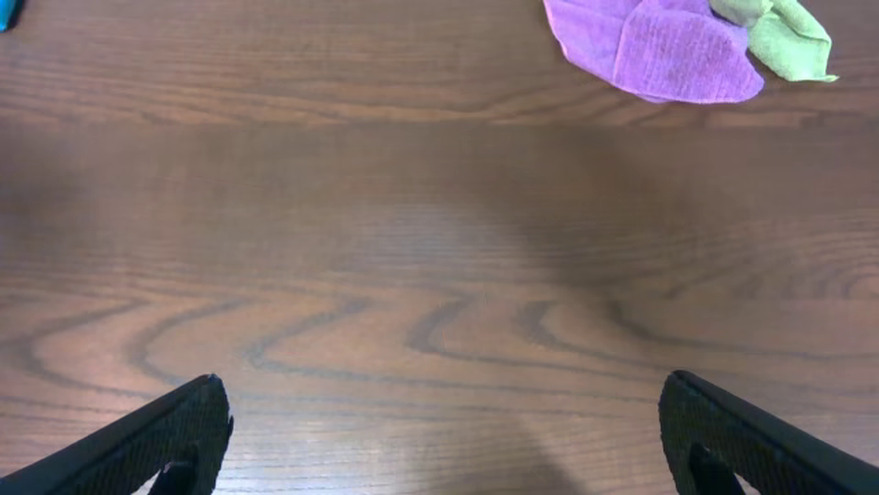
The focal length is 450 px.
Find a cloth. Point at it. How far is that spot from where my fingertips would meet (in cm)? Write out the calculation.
Where the fingertips would meet: at (434, 409), depth ≈ 9.5 cm
Cloth: at (654, 46), depth ≈ 43.0 cm
Forward = object depth - fingertip depth = 43.0 - 9.5 = 33.5 cm
Right of the fingertips ≈ 21.3 cm
Down from the fingertips ≈ -22.8 cm
Straight-line distance = √(forward² + right² + down²) = √(33.5² + 21.3² + (-22.8)²) = 45.8 cm
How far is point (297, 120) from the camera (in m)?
0.444
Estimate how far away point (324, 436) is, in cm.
35.1
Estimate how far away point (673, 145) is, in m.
0.443
